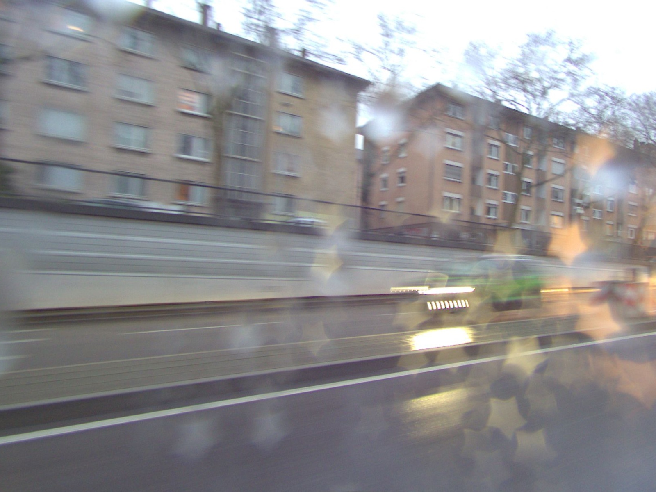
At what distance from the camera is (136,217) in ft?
39.9

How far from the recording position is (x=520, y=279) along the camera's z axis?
9.74 metres

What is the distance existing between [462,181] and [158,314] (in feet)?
99.4

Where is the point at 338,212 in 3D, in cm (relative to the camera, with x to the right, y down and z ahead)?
(84, -242, 3068)

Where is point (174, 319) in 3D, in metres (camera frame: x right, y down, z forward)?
(-4.60, 2.12, 12.47)

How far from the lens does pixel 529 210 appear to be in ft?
131

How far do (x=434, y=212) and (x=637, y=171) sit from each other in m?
26.5

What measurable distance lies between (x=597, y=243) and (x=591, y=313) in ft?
5.06

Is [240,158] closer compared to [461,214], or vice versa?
[240,158]

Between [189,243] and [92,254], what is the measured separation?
2.52 metres

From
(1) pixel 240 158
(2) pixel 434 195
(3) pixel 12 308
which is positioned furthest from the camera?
(2) pixel 434 195

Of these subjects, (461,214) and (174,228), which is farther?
(461,214)

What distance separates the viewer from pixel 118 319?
1188 cm

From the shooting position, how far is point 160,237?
40.9ft

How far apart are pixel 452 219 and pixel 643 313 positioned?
2773 cm

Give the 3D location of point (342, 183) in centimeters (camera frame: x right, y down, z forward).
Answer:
(113, -460, 3075)

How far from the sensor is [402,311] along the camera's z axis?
1622 centimetres

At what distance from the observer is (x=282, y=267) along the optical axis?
14105 mm

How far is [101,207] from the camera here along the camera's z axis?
1171cm

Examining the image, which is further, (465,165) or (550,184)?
(550,184)

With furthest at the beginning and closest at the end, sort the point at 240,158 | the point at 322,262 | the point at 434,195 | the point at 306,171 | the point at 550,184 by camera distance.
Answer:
the point at 550,184, the point at 434,195, the point at 306,171, the point at 240,158, the point at 322,262

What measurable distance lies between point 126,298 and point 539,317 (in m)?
10.9

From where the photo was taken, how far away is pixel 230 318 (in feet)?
43.3
